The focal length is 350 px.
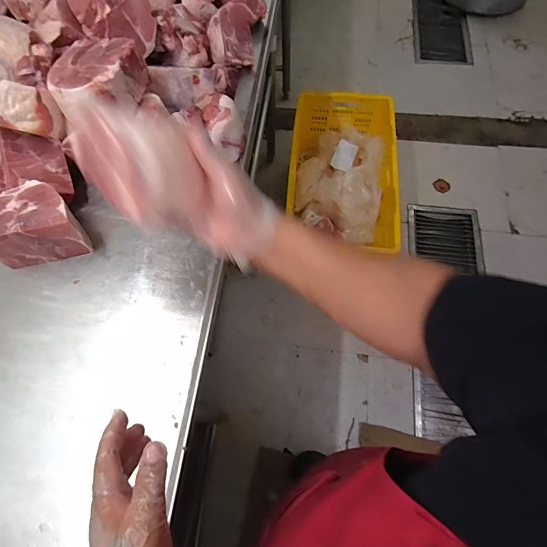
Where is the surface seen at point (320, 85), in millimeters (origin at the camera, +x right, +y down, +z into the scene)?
(271, -1087, 1953)

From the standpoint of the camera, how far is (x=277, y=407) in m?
1.312

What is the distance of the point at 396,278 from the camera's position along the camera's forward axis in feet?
1.138

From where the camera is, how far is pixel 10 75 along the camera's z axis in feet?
1.957

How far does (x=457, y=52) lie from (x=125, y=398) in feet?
7.718

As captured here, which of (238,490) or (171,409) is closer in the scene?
(171,409)

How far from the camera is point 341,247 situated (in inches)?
13.95

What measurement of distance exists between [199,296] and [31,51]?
0.557 meters

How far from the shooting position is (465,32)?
1906 millimetres

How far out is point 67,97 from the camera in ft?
1.656

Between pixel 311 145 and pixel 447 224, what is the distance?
27.93 inches

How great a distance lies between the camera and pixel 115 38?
1.835ft

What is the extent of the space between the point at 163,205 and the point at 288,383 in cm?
111.6

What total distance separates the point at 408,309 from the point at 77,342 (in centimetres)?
49.0

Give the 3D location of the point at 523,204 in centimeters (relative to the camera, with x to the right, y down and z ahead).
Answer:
(113.4, -31.7, 160.8)

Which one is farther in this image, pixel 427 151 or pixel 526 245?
pixel 427 151

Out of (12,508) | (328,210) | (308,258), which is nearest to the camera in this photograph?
(308,258)

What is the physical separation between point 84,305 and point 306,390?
0.964 m

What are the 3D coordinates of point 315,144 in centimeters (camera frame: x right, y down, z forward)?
(18.6, -57.5, 151.7)

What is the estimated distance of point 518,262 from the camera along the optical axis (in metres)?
1.515

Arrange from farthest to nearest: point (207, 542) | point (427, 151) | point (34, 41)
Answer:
1. point (427, 151)
2. point (207, 542)
3. point (34, 41)

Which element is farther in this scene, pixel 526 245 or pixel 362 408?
pixel 526 245

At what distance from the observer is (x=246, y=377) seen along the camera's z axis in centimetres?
131.7
